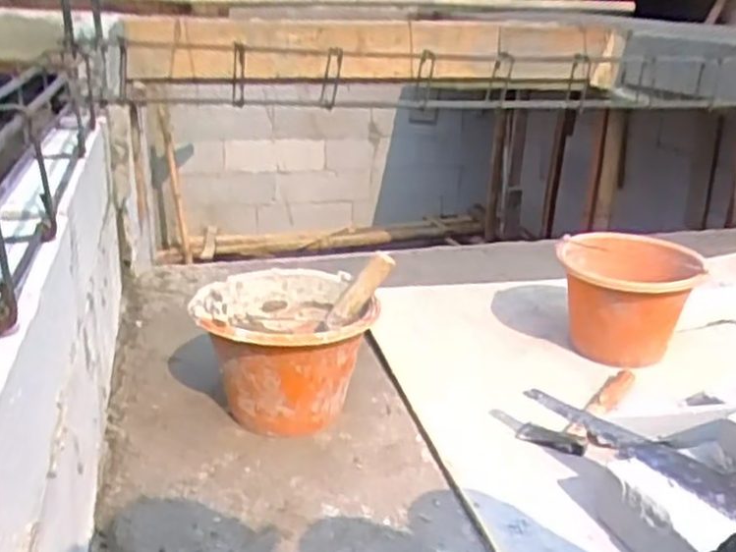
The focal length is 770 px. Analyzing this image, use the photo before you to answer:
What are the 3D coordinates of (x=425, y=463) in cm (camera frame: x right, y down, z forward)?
(7.8, 25.1, 103.3)

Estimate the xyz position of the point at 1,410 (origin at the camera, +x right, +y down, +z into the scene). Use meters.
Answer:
(-0.216, 0.079, 0.462)

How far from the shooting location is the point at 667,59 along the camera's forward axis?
2.145 metres

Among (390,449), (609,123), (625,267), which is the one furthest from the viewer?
(609,123)

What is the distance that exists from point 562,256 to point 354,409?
1.552 ft

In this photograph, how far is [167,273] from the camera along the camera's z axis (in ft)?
5.792

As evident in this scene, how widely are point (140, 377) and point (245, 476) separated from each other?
373 mm

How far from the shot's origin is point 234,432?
1.085m

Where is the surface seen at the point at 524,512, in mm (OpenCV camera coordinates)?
(188, 285, 923)

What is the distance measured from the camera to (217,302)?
45.52 inches

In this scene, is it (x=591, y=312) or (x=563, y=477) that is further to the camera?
(x=591, y=312)

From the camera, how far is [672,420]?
100.2cm

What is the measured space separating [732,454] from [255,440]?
0.607 meters

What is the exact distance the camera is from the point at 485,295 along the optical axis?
64.22 inches

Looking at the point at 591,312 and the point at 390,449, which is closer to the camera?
the point at 390,449

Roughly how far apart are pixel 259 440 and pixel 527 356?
52.9 centimetres

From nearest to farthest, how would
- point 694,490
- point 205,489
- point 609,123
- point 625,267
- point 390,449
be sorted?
point 694,490 < point 205,489 < point 390,449 < point 625,267 < point 609,123

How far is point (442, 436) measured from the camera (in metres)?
1.095

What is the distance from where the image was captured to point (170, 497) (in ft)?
3.130

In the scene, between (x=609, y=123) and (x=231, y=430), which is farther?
(x=609, y=123)

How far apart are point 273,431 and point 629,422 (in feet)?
1.609

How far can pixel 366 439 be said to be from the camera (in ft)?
3.570

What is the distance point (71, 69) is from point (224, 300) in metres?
0.599
